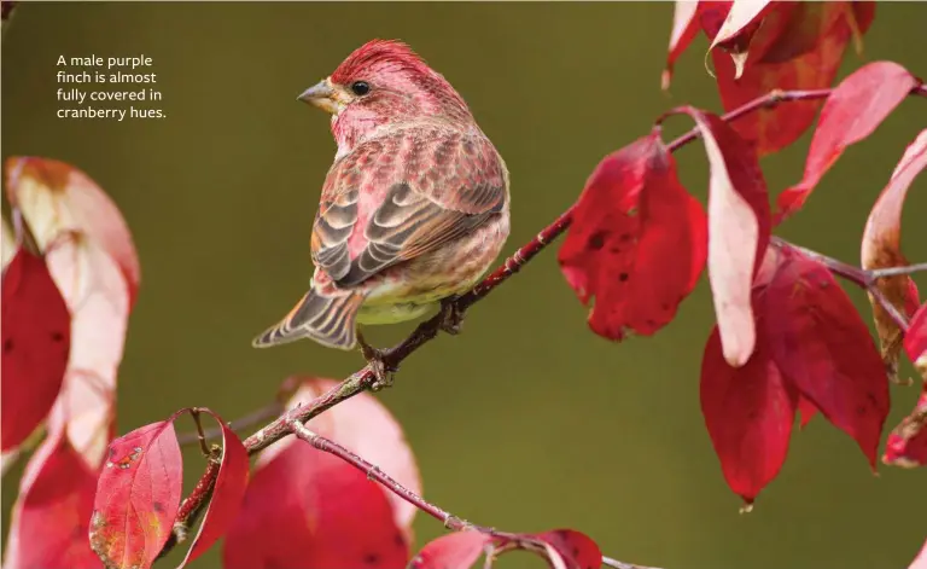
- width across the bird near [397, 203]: 0.077 meters
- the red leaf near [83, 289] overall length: 0.105 meters
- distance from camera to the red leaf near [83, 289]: 0.636 meters
